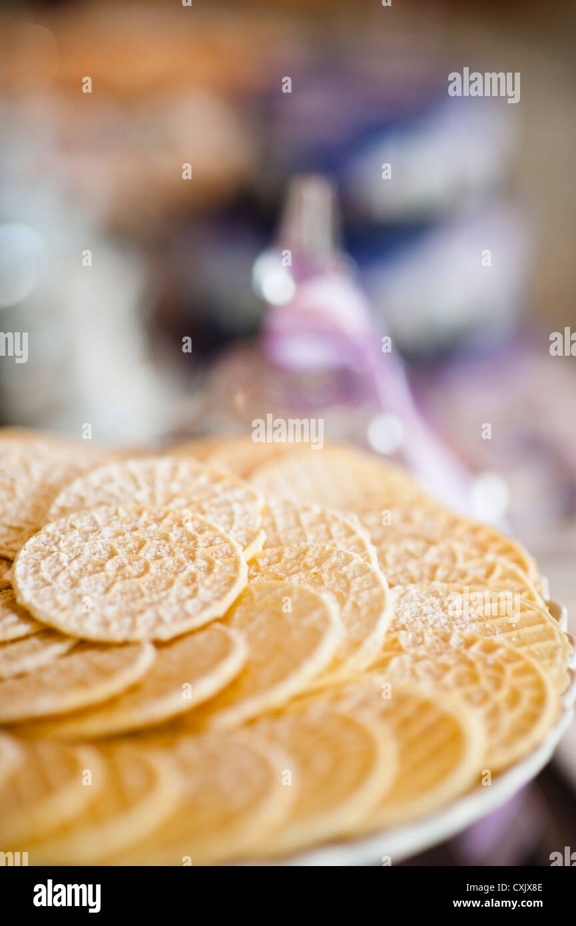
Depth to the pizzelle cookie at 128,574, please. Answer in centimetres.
60.7 cm.
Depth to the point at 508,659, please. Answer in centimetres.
58.9 cm.
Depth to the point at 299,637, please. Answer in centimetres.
56.8 cm.
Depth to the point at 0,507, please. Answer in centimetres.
67.2 cm.
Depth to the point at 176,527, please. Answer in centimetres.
64.8 cm.
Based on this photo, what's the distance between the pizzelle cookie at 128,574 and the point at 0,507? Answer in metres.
0.109 m.
